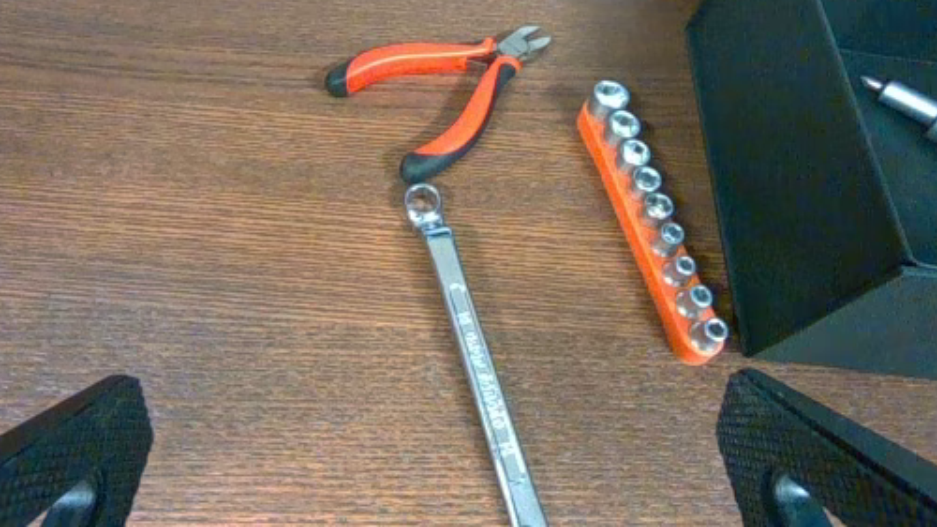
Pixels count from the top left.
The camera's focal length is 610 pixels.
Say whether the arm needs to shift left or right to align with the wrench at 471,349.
right
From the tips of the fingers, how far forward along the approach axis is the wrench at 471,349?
roughly 0.094 meters
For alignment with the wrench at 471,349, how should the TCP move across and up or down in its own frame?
right by 0.012 meters and down by 0.070 meters
